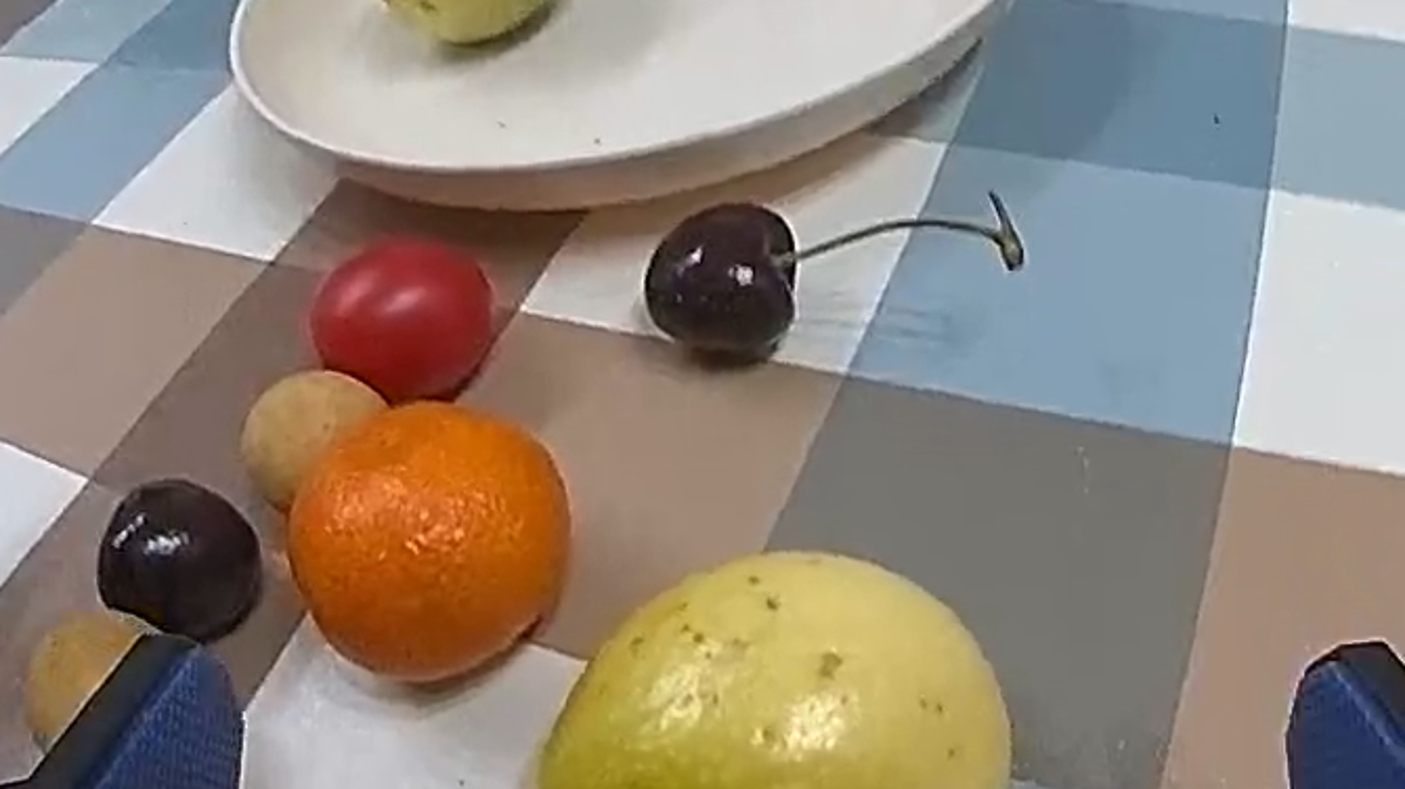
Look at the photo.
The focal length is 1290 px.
If something is placed just left of the yellow-green fruit seen at 776,766 in the picture, is it on the side of the yellow-green fruit seen at 776,766 that faces the red tomato seen at 403,311? Answer: Yes
After a quarter turn clockwise of the image, which of the red tomato seen at 403,311 or the yellow-green fruit seen at 776,766 lies closer to the left edge? Answer: The yellow-green fruit
Under the convention that brightness falls off with distance from the lens in a depth image, which object shows up more dimly, the yellow-green fruit seen at 776,766 or the red tomato seen at 403,311? Answer: The red tomato
A scanner reads this picture one horizontal line at a time, beginning with the top line. Which of the orange seen at 426,519 or the yellow-green fruit seen at 776,766 does it reach first? Answer: The orange
Seen from the camera, does reaching the yellow-green fruit seen at 776,766 from its left put the hand between the red tomato seen at 403,311 and the yellow-green fruit seen at 776,766? Answer: Yes
